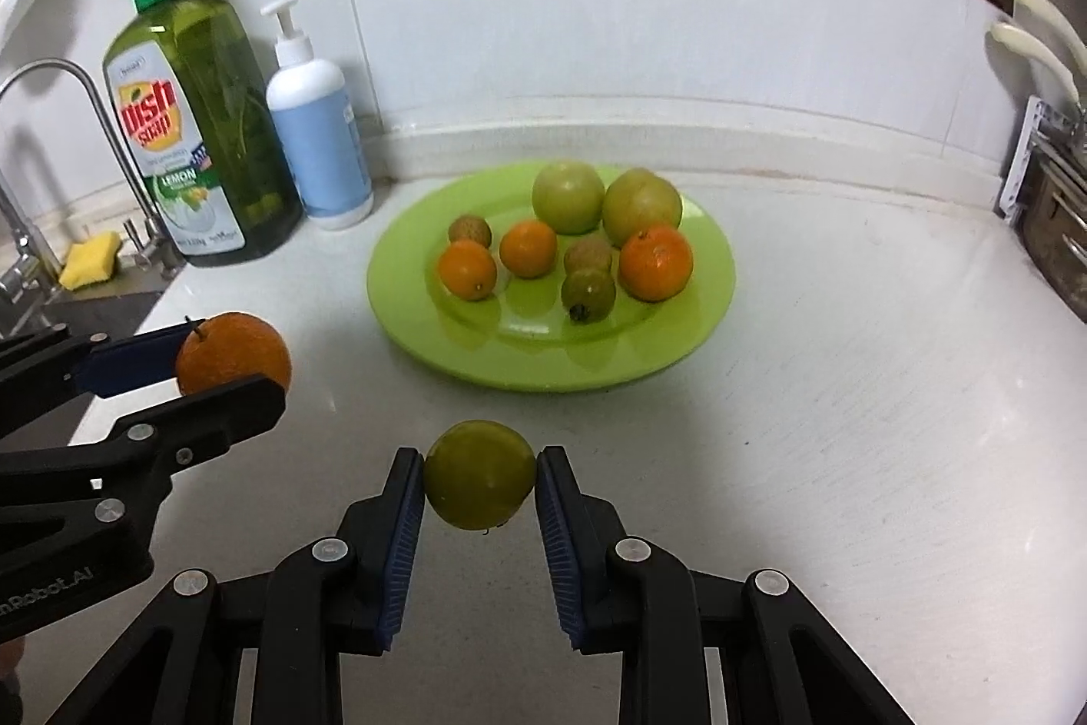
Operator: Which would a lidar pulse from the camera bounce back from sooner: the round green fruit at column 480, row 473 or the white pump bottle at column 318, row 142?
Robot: The round green fruit
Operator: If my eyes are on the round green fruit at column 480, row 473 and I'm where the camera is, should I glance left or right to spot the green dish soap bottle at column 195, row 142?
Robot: Left
